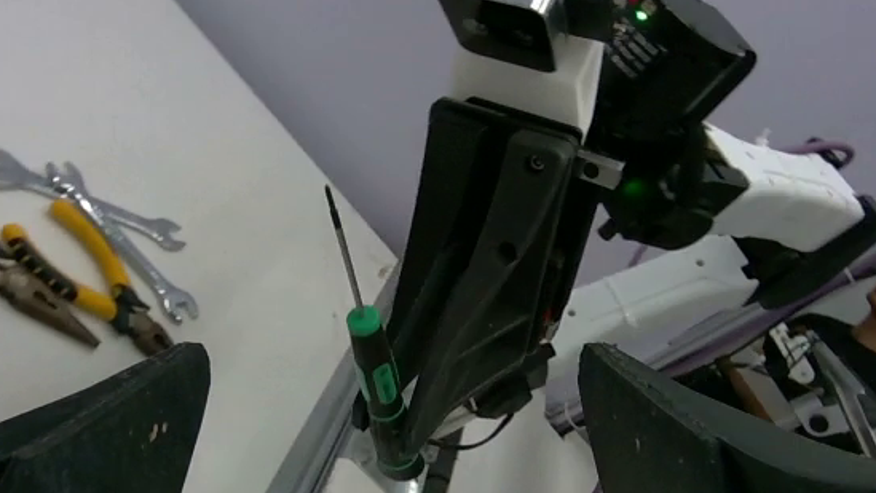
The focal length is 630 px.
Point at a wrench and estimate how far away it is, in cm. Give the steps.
Location: (69, 182)
Opposite edges: (51, 163), (183, 310)
Size in pixels = √((183 − 51)² + (310 − 163)²) = 198 px
Actual size ≈ 14.4 cm
Distance = focal length × actual size / size in pixels = 630 × 14.4 / 198 = 45.8 cm
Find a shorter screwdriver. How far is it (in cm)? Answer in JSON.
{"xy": [370, 347], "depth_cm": 19.1}
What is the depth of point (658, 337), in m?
0.831
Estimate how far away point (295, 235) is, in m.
0.665
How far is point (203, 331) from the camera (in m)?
0.484
